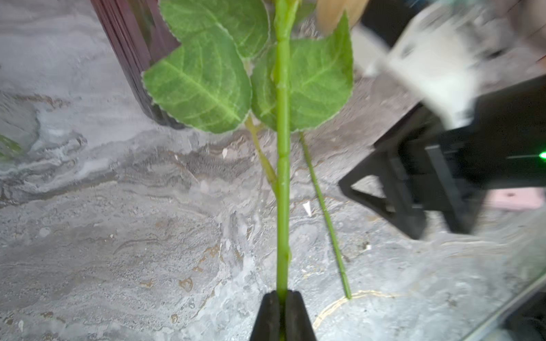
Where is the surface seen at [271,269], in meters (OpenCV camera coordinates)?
(-0.001, 0.111, 0.276)

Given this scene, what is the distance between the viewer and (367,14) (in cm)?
13.5

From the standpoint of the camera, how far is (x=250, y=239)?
282 mm

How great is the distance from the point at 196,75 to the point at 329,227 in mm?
249

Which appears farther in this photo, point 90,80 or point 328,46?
point 90,80

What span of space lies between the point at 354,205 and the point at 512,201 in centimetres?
21.4

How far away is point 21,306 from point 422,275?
0.46 metres

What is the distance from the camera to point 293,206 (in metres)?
0.30

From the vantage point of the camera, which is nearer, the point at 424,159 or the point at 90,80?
the point at 424,159

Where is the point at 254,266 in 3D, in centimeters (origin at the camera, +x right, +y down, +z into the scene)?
(-2.2, 10.7, 27.5)

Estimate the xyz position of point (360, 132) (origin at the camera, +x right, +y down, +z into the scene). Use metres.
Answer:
(0.128, -0.052, 0.333)

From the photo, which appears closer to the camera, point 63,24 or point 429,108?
point 429,108

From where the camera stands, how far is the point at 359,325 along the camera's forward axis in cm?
26.9

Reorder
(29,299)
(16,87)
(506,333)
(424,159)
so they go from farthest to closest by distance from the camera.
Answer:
(16,87) → (506,333) → (29,299) → (424,159)

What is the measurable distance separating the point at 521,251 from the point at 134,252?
1.677 ft

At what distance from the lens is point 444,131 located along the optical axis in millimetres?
136

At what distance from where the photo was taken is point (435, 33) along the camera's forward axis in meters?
0.13

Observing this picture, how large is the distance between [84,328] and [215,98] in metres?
0.29

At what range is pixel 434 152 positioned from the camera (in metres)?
0.13

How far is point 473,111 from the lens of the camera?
0.436 feet

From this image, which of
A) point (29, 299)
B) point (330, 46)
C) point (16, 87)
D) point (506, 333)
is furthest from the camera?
point (16, 87)

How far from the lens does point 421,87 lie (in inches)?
5.19

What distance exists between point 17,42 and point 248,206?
1.223 feet
